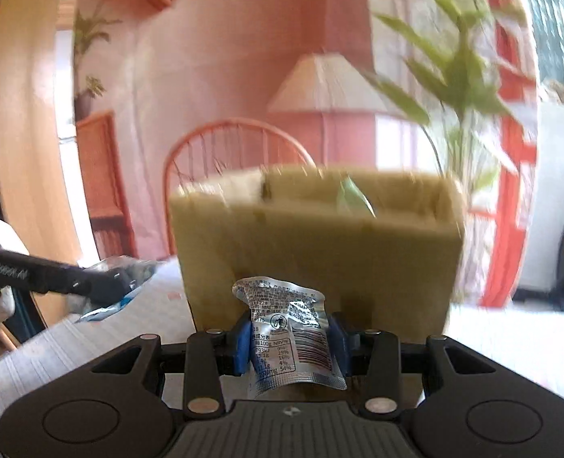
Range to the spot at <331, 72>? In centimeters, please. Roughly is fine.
The depth is 55 cm.

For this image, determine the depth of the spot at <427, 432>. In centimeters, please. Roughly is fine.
Roughly 4 cm.

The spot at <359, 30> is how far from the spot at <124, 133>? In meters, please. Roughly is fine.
Around 0.62 m.

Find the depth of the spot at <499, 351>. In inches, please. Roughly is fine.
The spot at <499, 351> sits about 12 in away.

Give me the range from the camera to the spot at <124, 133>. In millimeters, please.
Its depth is about 706 mm.

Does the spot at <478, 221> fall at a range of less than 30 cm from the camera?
no

